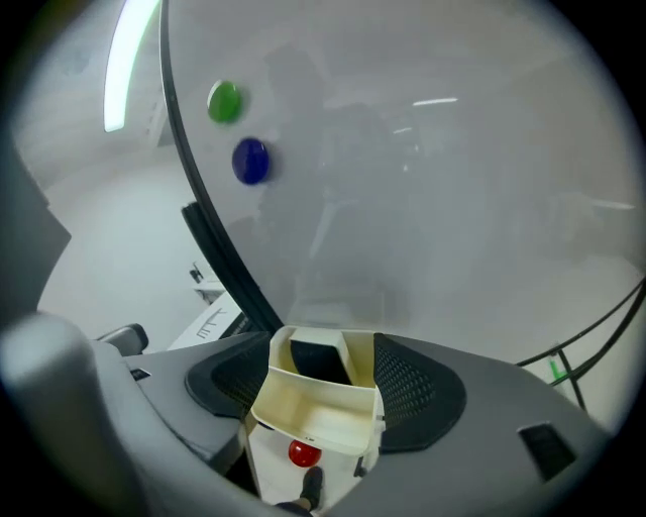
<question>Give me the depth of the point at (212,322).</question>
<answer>0.553 metres</answer>
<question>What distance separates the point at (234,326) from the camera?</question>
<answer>0.504 metres</answer>
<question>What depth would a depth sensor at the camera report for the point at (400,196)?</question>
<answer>0.082 metres</answer>
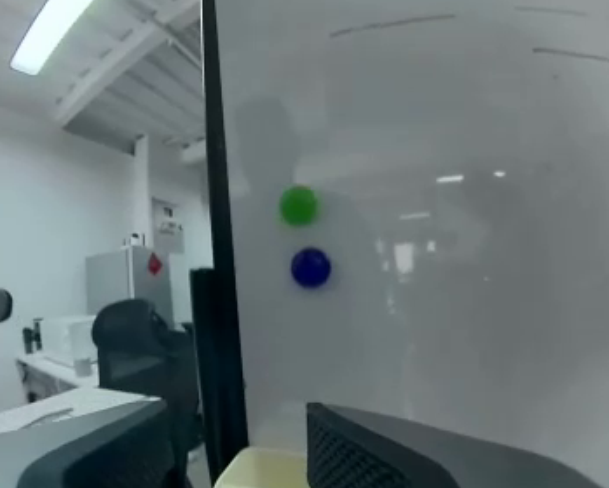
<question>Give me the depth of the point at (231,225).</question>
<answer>0.224 metres</answer>
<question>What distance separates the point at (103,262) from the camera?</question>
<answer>1.783 metres</answer>
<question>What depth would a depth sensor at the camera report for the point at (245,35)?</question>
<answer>0.254 metres</answer>
